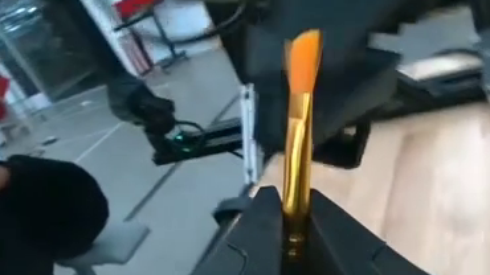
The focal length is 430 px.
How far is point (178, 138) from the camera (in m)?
0.792
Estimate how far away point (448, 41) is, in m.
0.738
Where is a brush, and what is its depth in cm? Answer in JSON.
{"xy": [305, 48], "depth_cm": 9.8}
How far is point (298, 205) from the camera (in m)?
0.094
